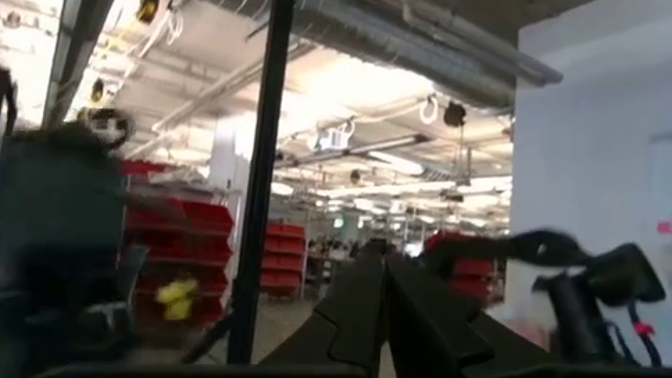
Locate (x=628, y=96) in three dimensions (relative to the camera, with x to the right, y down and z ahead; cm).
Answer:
(153.0, -48.3, 233.0)

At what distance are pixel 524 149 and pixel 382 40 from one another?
1.11 metres

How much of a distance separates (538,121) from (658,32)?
0.73 metres

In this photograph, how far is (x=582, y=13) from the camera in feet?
8.42

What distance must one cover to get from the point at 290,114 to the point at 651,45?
2603mm

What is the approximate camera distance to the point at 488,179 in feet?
14.29

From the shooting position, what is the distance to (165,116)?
3865 mm

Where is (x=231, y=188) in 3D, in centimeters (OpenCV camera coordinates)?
(-84.3, -0.4, 363.0)

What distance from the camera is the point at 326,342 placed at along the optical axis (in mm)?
62

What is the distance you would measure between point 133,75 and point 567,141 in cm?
318.2

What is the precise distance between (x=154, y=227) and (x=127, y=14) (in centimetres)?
142.8

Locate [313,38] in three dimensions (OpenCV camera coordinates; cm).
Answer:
(-12.1, -79.3, 238.3)

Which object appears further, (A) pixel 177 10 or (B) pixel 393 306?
(A) pixel 177 10

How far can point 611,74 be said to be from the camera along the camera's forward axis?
7.885ft

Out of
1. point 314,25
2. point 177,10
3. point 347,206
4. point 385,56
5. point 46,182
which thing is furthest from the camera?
point 347,206

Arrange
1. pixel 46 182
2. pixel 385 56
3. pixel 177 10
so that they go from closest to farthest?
1. pixel 46 182
2. pixel 385 56
3. pixel 177 10

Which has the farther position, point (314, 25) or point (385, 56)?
point (385, 56)

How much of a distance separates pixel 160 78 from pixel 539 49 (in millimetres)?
2808

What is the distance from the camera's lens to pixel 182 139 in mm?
3957

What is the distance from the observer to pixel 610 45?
7.958ft

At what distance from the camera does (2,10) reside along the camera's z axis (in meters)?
3.05

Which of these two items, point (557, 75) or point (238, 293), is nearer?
point (238, 293)

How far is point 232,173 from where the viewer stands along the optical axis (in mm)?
3652
